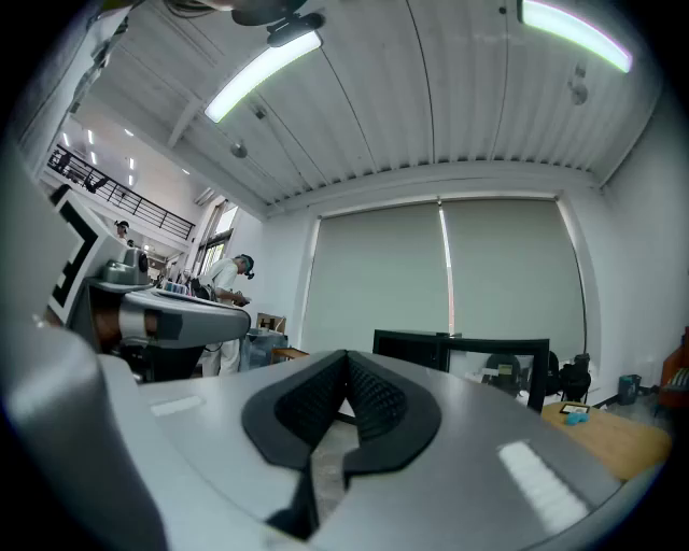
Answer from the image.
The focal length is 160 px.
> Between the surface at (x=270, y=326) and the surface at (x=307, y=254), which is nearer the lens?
the surface at (x=270, y=326)
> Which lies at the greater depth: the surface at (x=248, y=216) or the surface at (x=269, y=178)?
the surface at (x=248, y=216)
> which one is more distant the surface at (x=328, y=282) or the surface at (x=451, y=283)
the surface at (x=328, y=282)
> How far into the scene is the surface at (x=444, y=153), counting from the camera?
about 1.49 m
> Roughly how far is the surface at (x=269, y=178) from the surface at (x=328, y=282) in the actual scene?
about 1.86 m
